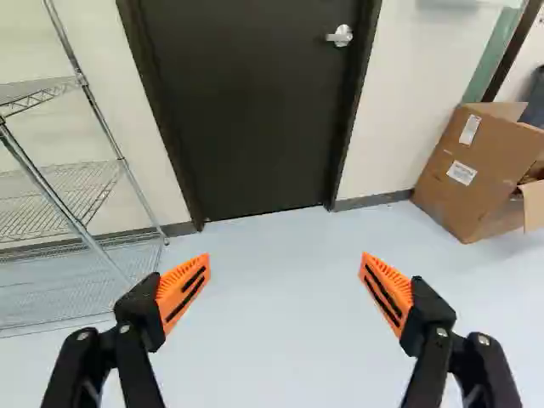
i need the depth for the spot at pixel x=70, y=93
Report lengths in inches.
Roughly 30.8 in.
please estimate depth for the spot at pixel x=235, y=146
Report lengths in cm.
Roughly 110.9 cm.
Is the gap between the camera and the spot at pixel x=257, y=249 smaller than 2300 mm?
Yes.
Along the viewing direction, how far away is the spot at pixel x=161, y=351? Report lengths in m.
Roughly 0.799 m.
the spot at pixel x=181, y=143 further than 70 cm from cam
Yes.
